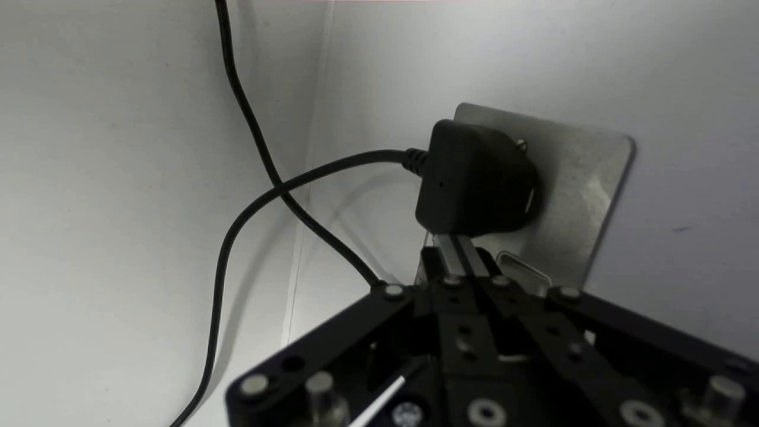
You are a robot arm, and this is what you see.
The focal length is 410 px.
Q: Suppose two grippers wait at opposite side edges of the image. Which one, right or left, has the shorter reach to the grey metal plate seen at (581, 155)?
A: right
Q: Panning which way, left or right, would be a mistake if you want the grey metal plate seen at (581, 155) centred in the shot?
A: left
